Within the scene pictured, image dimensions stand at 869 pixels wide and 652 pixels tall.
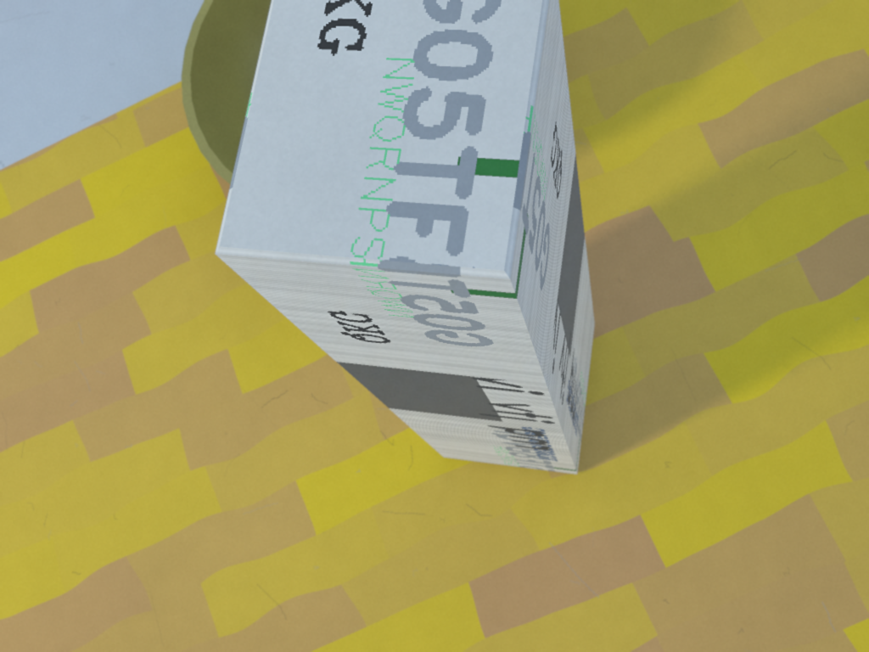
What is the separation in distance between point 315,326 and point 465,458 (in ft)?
0.444

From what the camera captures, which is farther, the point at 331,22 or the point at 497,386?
the point at 497,386

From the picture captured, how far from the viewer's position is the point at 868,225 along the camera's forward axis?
29.0cm

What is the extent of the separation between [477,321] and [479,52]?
0.038 meters

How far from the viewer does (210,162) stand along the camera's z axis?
295 mm

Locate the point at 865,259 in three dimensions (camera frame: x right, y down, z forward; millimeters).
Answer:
(126, -19, 288)

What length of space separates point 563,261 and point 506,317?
0.049 meters

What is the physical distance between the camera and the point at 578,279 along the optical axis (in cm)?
22.2

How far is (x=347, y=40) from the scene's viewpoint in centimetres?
13.5

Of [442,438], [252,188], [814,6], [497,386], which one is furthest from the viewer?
[814,6]

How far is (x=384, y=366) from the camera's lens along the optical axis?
0.182 m

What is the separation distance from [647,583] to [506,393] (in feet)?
0.367

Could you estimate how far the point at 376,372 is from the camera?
7.43 inches

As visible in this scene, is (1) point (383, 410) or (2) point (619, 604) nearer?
(2) point (619, 604)

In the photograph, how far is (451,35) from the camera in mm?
133

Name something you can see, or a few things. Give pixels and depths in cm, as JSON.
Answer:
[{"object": "box", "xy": [425, 214], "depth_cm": 12.6}]

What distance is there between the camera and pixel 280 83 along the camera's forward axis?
0.444ft

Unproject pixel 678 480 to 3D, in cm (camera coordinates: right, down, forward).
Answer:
(6.9, 4.4, 28.0)
